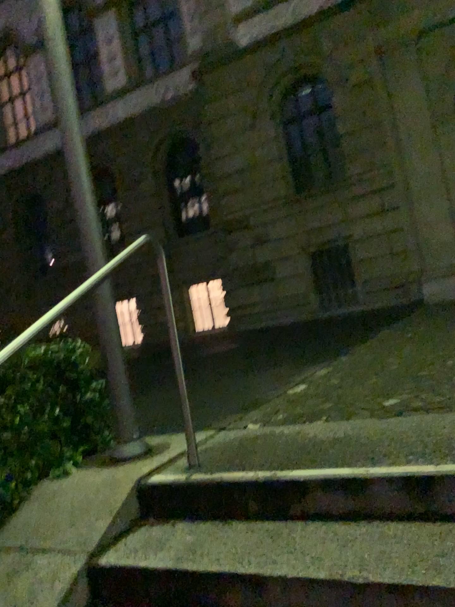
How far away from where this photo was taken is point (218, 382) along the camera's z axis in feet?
13.7

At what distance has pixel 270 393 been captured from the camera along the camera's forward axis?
331cm

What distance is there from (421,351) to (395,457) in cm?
207

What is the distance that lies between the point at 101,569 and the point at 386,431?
1161mm

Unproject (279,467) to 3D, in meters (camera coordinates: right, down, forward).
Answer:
(0.19, 0.62, 1.84)

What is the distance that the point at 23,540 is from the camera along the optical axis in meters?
1.94

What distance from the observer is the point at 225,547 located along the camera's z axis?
1.61 meters

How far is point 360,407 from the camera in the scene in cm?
246

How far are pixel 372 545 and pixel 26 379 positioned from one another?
1.76 m

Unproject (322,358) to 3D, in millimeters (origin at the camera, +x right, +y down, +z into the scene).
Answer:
(855, 545, 4500)

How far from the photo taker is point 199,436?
2379mm

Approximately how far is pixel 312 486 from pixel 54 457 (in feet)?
4.35

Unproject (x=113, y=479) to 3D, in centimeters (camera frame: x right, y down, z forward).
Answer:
(-47, 75, 208)

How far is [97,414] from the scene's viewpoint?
9.02 ft

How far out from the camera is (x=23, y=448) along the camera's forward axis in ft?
7.62

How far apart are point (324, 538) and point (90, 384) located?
1.63 meters

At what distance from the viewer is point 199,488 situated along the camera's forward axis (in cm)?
192

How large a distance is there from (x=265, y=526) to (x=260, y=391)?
1.77m
